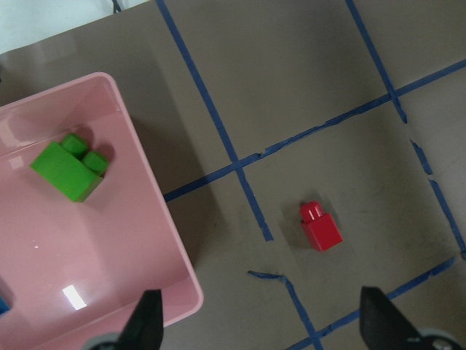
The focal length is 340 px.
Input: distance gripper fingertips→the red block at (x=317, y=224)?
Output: Around 26.1 centimetres
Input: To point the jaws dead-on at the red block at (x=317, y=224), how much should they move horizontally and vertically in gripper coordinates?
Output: 8.7 centimetres right; 2.8 centimetres down
